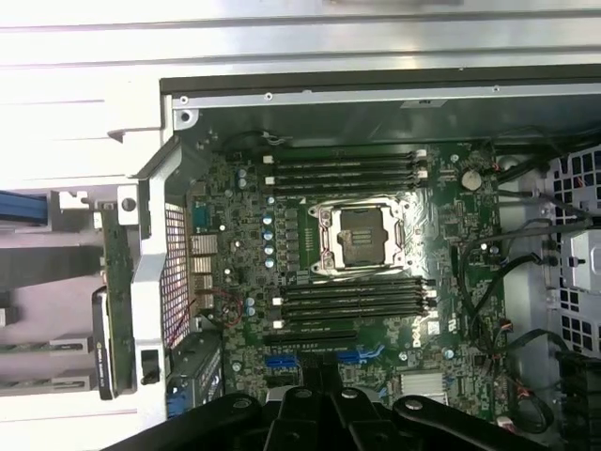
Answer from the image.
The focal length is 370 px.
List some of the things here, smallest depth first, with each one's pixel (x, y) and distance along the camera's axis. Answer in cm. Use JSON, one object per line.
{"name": "blue plastic part", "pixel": [177, 402], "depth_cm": 24.1}
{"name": "blue plastic part", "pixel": [20, 199], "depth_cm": 30.7}
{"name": "green circuit board", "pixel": [118, 264], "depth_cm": 31.0}
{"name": "black cable", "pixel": [226, 146], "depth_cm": 33.2}
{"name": "black cable", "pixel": [523, 340], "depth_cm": 35.2}
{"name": "blue plastic part", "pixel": [200, 214], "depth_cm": 35.6}
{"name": "black cable", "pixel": [499, 275], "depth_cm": 35.8}
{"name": "black cable", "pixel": [546, 415], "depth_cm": 36.1}
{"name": "green circuit board", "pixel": [268, 241], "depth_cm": 36.5}
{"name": "silver CPU socket", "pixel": [361, 235], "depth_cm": 36.6}
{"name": "black cable", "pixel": [584, 140], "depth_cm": 36.6}
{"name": "black cable", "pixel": [542, 196], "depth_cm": 38.7}

